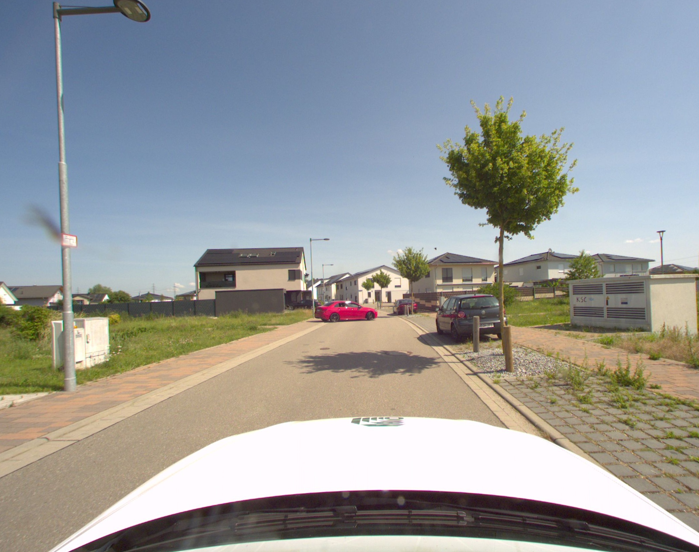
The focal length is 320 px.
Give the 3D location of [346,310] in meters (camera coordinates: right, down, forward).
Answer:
(-0.14, 2.34, 21.54)

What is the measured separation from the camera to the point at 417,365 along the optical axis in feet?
22.0

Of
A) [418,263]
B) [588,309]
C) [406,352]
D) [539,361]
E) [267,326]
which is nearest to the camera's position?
[539,361]

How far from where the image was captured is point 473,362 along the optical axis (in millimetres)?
6544

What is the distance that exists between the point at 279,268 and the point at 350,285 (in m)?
35.2

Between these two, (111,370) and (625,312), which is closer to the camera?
(111,370)

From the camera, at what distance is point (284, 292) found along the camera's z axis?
42323 mm

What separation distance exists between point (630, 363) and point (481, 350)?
2.96 metres

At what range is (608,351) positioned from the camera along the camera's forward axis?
6.52 m

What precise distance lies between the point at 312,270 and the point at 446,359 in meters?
20.3

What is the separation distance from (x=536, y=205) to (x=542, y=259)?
158ft

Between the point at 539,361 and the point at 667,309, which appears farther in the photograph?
the point at 667,309

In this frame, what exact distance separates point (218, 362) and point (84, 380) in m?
2.36

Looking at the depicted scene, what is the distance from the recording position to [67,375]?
569cm

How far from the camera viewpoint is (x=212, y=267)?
43667 millimetres

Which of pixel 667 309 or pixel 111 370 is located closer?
pixel 111 370

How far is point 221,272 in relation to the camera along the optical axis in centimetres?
4560

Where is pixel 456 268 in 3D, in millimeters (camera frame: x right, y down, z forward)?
(15651, -1086, 45882)

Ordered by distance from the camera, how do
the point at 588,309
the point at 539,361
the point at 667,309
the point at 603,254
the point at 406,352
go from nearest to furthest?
the point at 539,361 < the point at 406,352 < the point at 667,309 < the point at 588,309 < the point at 603,254

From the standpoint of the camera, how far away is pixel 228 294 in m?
41.1

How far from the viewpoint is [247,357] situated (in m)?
8.48

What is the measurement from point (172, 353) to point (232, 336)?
3.69 m

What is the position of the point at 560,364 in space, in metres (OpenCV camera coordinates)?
(4.00, 1.64, 5.69)
